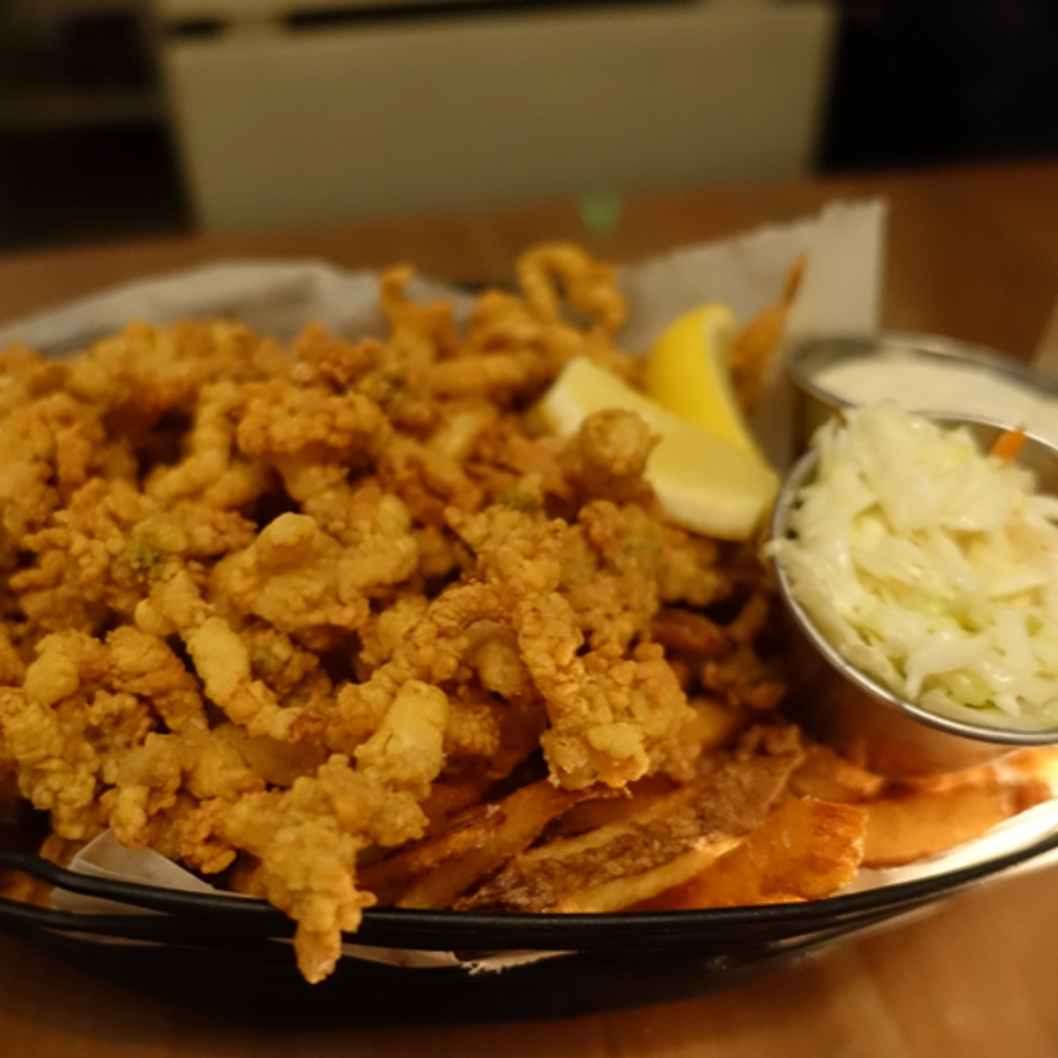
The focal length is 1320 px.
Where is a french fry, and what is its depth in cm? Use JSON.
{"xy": [637, 838], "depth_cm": 18.5}
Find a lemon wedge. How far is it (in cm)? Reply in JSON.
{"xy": [677, 458], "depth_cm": 22.6}
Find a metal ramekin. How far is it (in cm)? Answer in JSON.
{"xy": [918, 727], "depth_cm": 20.0}
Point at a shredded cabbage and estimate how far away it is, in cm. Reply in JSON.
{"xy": [966, 579], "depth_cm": 20.8}
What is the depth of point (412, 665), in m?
0.18
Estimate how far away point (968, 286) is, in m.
0.37
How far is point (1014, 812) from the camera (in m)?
0.20
